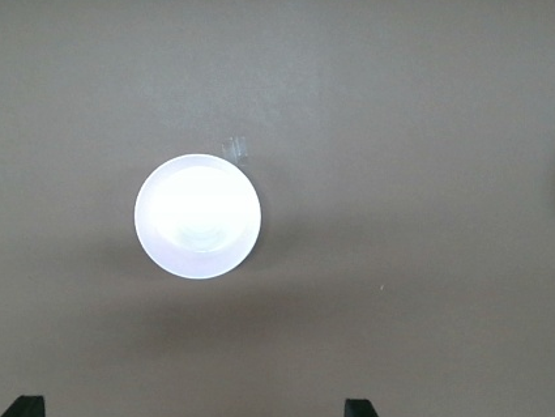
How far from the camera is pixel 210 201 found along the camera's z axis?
0.517 metres

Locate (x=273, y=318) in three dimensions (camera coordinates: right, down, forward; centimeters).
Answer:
(-0.5, 11.7, 54.1)

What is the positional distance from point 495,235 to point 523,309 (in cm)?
8.7

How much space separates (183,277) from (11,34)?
0.986 ft

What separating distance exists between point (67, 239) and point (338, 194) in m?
0.287

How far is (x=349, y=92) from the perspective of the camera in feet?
1.700

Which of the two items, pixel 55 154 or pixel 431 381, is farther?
pixel 431 381

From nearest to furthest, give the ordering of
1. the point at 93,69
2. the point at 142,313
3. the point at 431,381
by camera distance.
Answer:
the point at 93,69 < the point at 142,313 < the point at 431,381

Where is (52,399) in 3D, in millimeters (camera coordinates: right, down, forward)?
(-247, 210, 530)

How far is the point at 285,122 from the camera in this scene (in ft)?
1.695

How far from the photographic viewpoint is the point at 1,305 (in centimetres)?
51.2

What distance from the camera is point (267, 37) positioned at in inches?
19.87

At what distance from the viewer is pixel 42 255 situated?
51.0 centimetres

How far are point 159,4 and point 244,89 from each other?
0.117 m

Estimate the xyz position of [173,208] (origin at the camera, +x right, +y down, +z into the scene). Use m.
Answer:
(-0.108, 0.000, 0.513)

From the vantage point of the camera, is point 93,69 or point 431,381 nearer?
point 93,69

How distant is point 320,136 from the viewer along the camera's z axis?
521 millimetres

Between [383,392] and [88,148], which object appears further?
[383,392]

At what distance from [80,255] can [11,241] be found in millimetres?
74

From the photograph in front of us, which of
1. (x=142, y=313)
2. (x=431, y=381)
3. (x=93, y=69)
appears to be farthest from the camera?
(x=431, y=381)

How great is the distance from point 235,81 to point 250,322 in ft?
0.822

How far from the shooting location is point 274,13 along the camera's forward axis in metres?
0.502

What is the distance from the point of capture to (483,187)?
0.542 metres
